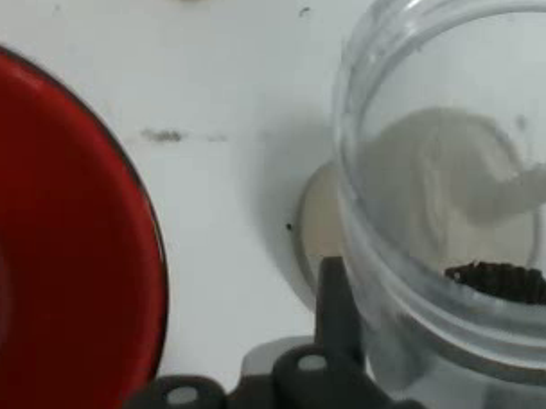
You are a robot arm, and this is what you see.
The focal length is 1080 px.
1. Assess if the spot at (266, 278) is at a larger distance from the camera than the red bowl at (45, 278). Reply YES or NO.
YES
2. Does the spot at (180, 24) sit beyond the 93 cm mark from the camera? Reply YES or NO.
NO
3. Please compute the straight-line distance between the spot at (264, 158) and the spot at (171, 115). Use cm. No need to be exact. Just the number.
5
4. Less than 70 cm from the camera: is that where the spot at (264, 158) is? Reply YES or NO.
YES
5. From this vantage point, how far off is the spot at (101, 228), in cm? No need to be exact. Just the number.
35
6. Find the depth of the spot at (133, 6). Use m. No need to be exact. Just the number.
0.44
